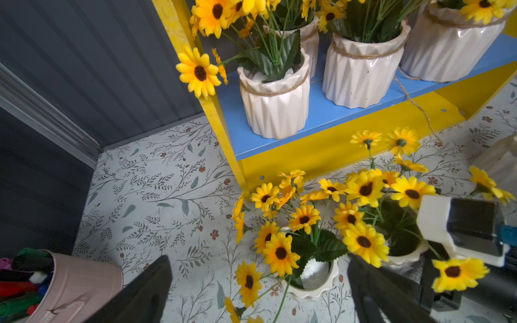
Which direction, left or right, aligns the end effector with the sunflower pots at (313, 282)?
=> Right
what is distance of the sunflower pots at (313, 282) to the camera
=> 22.2 centimeters
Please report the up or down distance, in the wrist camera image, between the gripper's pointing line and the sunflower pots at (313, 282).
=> Down 13.7 centimeters
